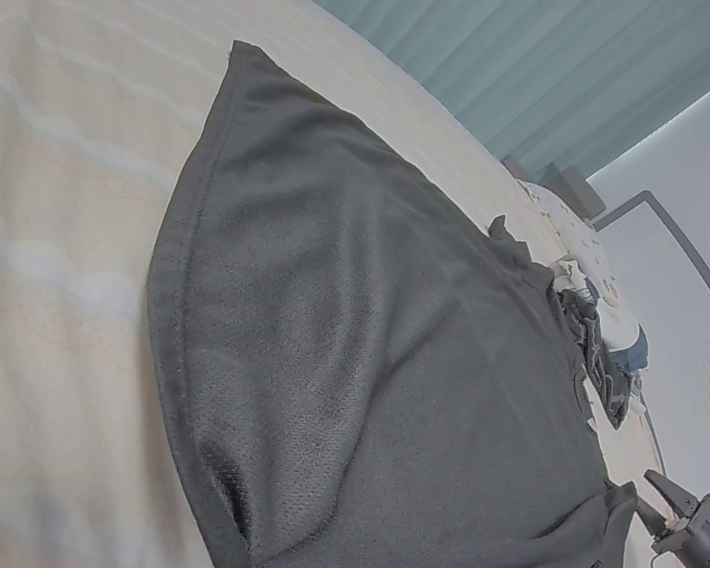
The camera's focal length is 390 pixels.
From the lens, point column 194, row 548 is about 90 millimeters away.
Point column 354, row 230 lies at roughly 260 millimeters from the camera.
Along the camera's viewing axis, point column 198, row 223 is 164 millimeters out.
Comparing point column 72, row 470 with point column 296, row 90, the nearer to the camera is point column 72, row 470.
